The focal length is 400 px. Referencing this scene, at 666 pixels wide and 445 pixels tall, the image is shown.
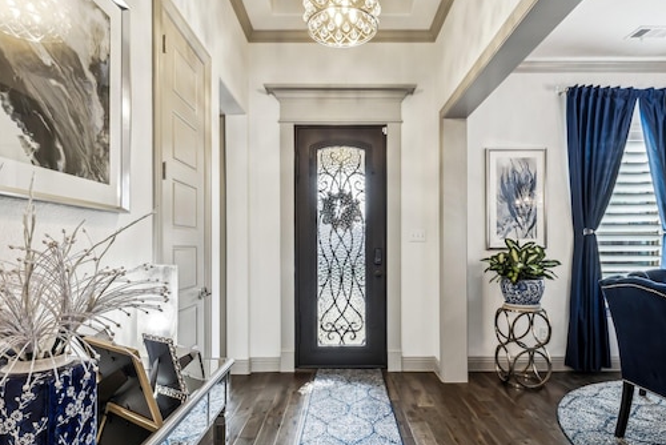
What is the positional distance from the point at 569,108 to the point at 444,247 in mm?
1934

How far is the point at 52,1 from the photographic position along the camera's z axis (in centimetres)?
122

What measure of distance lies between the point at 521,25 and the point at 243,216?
273cm

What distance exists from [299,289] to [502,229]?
212cm

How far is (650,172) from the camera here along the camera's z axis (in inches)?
156

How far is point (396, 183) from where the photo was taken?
386 centimetres

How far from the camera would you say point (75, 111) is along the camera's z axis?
1.31m

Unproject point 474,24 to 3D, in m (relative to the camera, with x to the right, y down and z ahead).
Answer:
(0.97, -1.34, 2.76)

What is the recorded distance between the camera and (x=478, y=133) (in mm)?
4052

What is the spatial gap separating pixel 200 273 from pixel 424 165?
2.36 meters

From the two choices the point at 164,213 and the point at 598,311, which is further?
the point at 598,311

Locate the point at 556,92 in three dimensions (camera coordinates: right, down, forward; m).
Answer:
(2.26, -1.30, 4.05)

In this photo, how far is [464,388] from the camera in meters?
3.36

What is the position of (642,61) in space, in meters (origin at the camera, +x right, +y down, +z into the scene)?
(3.10, -1.60, 4.00)

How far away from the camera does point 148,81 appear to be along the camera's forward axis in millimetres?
1895

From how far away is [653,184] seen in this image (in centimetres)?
394

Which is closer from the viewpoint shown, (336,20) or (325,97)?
(336,20)

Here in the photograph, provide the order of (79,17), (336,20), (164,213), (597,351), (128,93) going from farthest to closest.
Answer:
(597,351), (336,20), (164,213), (128,93), (79,17)

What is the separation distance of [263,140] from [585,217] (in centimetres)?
324

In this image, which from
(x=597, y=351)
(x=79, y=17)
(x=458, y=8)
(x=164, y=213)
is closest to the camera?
(x=79, y=17)

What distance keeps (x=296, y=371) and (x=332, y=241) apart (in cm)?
131

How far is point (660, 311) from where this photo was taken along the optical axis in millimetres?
2088
